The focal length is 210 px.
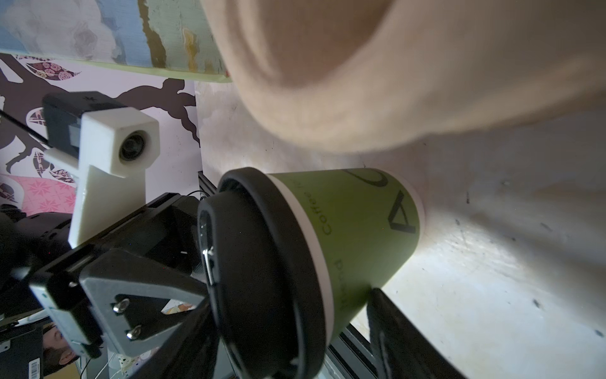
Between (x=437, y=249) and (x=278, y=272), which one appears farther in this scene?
(x=437, y=249)

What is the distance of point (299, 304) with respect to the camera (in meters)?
0.06

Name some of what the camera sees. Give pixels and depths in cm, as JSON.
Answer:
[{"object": "green paper cup", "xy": [360, 223], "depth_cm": 9.2}]

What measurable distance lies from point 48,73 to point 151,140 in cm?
59.3

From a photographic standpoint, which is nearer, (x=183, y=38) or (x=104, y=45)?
(x=104, y=45)

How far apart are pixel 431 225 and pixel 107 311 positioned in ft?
0.65

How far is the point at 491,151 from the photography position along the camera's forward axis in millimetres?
105

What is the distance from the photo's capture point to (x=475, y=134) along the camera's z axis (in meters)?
0.11

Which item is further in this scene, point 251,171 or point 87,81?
point 87,81

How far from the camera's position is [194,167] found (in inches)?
27.03

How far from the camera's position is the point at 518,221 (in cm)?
10.1

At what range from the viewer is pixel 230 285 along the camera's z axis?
6.4 centimetres

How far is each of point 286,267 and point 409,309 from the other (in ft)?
0.45

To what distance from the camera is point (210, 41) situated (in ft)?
0.68

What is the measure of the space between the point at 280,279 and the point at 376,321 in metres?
0.05

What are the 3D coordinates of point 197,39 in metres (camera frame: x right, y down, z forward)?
(-0.091, -0.123, 0.199)

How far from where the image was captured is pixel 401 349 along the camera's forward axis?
0.218 ft

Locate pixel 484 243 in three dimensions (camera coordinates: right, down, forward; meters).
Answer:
(0.101, 0.032, 0.112)
